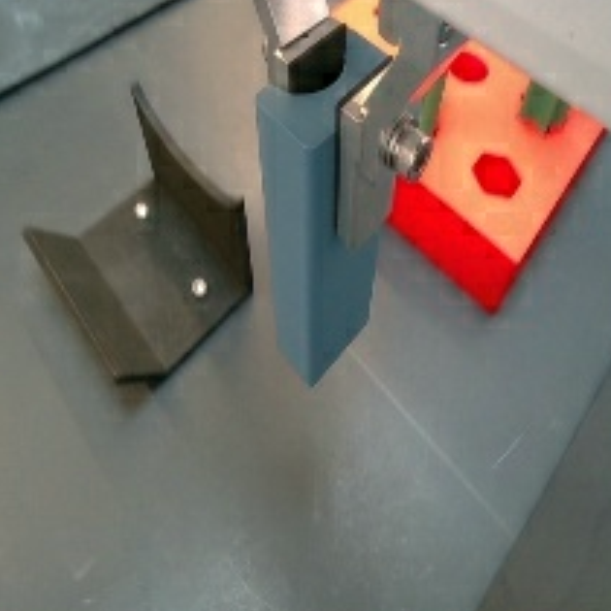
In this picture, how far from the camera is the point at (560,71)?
6.4 cm

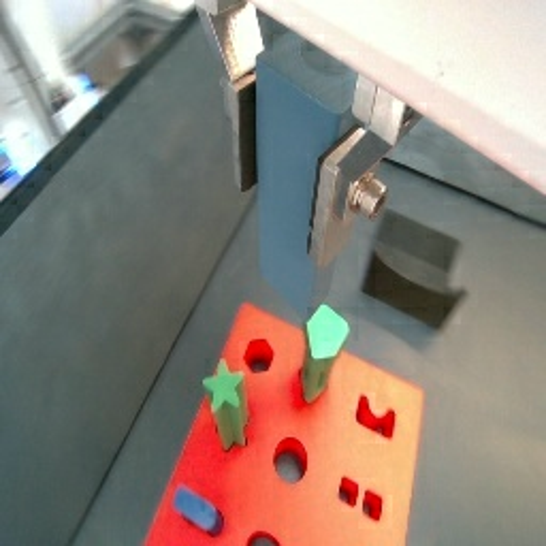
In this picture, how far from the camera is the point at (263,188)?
16.3 cm

